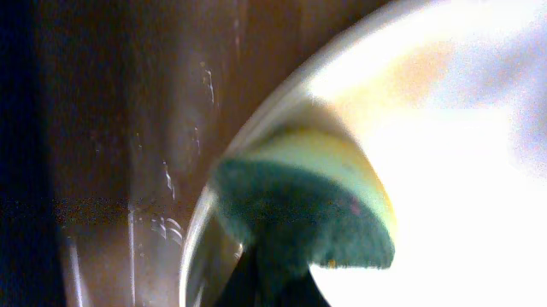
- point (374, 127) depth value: 9.3 cm
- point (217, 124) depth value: 8.5 cm
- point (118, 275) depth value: 10.1 cm
